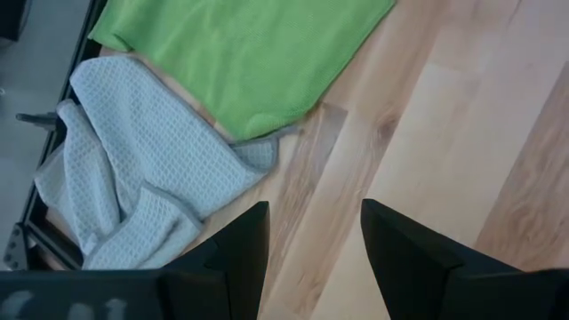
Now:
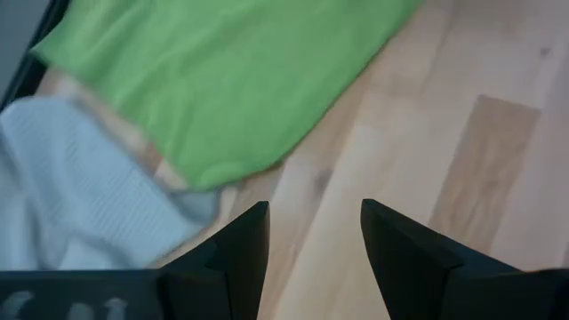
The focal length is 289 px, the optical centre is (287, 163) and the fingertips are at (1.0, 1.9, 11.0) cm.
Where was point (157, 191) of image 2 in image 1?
[216, 142]
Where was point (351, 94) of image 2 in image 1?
[420, 29]
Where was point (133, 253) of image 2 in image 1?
[199, 202]
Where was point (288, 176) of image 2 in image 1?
[350, 122]
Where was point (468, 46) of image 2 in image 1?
out of view
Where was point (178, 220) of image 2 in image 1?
[237, 170]
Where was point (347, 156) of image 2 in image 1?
[416, 100]
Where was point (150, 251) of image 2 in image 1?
[214, 200]
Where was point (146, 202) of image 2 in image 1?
[207, 153]
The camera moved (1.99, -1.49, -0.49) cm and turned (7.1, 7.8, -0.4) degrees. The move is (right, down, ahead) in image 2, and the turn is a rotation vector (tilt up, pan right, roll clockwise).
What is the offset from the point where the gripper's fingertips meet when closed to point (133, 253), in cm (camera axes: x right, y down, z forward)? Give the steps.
Same point in image 1: (199, 202)
Lens distortion: small, but there's too little parallax to triangulate reliably
Estimated depth ~ 28.2 cm
Right of the camera = (x - centre x) * depth / focal length = (133 - 287) * 28.2 / 289 = -15.0 cm
Down from the camera = (y - centre y) * depth / focal length = (253 - 163) * 28.2 / 289 = 8.8 cm
From the fingertips = (right, down, depth) - fingertips = (-15.0, 8.8, 28.2) - (1.0, 1.9, 11.0) = (-16.0, 6.9, 17.2) cm
Between the fingers? no
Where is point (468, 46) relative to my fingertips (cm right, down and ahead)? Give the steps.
Same point in image 1: out of view, so can't triangulate
Estimated depth ~ 24.6 cm
Right of the camera ~ 15.6 cm
Down from the camera ~ -10.1 cm
From the fingertips = (right, down, depth) - fingertips = (15.6, -10.1, 24.6) - (1.0, 1.9, 11.0) = (14.6, -12.0, 13.6) cm
Between the fingers? no
